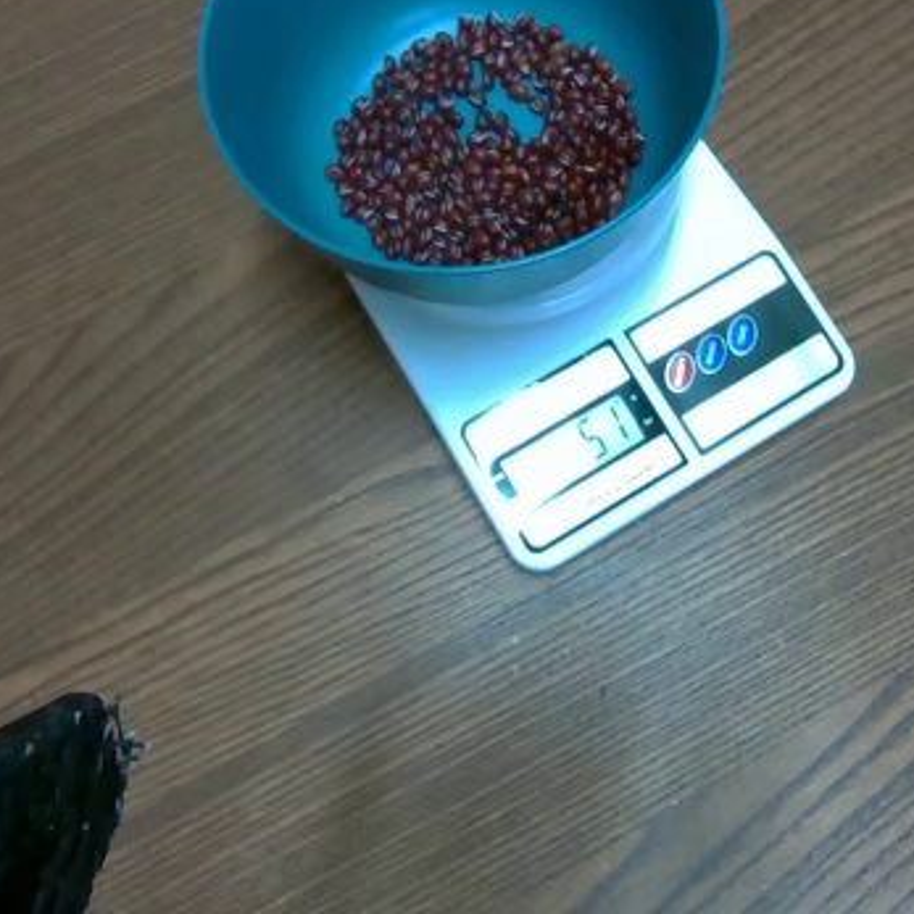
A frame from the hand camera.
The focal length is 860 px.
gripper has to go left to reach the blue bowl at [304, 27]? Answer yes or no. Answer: yes
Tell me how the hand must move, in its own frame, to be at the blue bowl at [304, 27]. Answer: left by 86 mm, up by 72 mm, forward by 275 mm
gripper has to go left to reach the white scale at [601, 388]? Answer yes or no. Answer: no
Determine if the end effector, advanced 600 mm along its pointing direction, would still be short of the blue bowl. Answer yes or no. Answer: no
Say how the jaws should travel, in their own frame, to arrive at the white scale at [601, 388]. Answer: right by 24 mm, down by 52 mm, forward by 230 mm
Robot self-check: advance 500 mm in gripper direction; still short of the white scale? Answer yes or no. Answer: no
